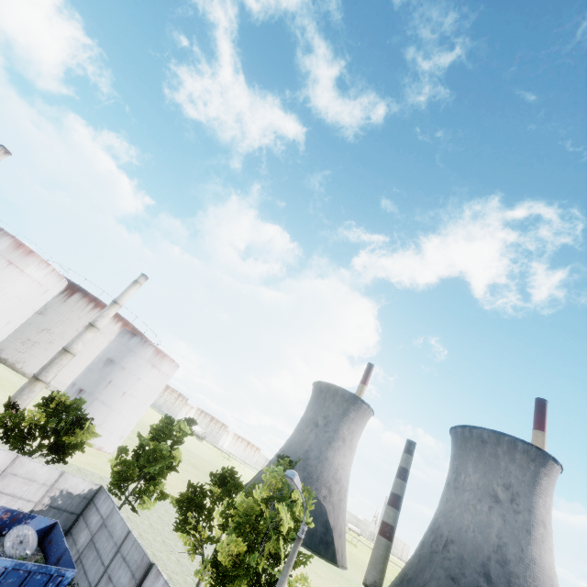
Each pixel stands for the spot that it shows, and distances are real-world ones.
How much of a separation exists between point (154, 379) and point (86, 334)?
1358 centimetres

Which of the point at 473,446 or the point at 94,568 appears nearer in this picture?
the point at 94,568

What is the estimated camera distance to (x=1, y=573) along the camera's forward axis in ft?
38.8

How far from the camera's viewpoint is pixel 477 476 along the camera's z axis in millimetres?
70250

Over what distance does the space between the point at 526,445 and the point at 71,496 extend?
89.0 metres

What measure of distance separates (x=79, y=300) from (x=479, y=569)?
10802cm

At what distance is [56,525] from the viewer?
16.4m

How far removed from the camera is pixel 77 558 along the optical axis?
17.5 metres

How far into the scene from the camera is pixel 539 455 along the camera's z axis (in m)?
68.8

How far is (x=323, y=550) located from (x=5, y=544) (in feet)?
283

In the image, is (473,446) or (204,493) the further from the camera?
(473,446)

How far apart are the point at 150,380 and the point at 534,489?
8564 cm

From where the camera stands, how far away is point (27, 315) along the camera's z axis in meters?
42.5

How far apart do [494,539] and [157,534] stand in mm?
69122

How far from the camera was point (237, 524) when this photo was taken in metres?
15.1

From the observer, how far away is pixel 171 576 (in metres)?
23.8

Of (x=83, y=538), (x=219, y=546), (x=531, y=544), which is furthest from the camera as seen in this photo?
(x=531, y=544)

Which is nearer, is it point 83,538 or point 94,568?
point 94,568

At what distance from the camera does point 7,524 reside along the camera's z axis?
49.4 feet

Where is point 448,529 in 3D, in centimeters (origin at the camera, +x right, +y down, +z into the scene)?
(3499, 5316, 6606)

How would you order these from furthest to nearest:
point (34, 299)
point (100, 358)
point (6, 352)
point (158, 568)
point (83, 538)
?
point (6, 352) > point (100, 358) > point (34, 299) > point (83, 538) > point (158, 568)

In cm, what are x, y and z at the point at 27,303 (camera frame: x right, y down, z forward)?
(-3712, 135, 4103)

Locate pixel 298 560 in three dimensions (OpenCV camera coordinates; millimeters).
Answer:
(235, 12468, 13688)
